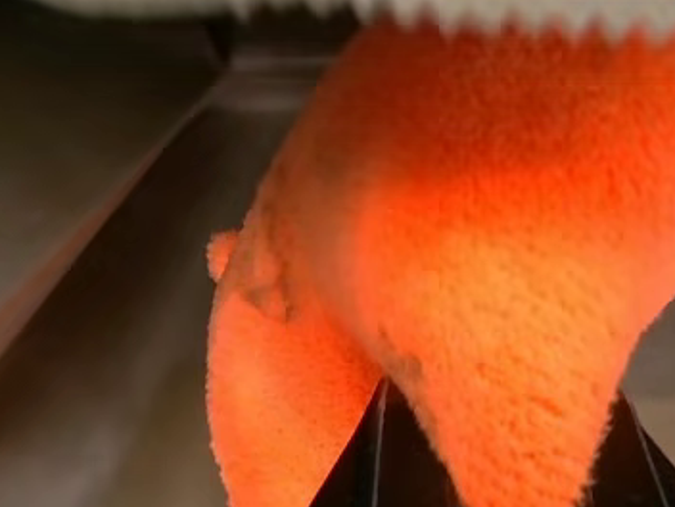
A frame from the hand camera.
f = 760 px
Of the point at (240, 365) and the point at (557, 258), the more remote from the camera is the point at (240, 365).
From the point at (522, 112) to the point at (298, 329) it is 44 mm.
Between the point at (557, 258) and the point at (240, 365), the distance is 56 mm.
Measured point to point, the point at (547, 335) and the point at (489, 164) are 15 mm apart.
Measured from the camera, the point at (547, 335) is 58 mm away.
